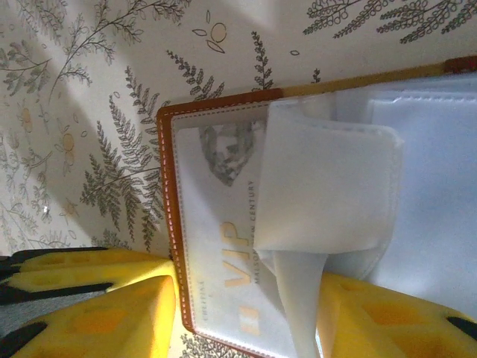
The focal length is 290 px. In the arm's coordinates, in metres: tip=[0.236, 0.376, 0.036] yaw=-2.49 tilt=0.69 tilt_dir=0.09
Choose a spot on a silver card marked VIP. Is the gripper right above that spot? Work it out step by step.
Silver card marked VIP: pixel (224, 254)
Where the gripper would land: (267, 273)
Gap right in the picture ≈ -0.018 m
Gap up in the picture ≈ 0.004 m
Picture right, in the arm's axes = (cos(yaw), sin(yaw)) = (cos(-2.49), sin(-2.49)) = (-0.795, -0.606)
Picture up, in the arm's axes = (-sin(yaw), cos(yaw)) = (0.606, -0.795)
Move = gap right × picture right + gap up × picture up = -0.018 × (-0.795, -0.606) + 0.004 × (0.606, -0.795) = (0.017, 0.008) m
Target = tip + move = (0.236, 0.376) + (0.017, 0.008) = (0.253, 0.384) m
Length of the move = √(0.017² + 0.008²) = 0.019 m
Lined up (within 0.02 m)? 0.019 < 0.02, so yes
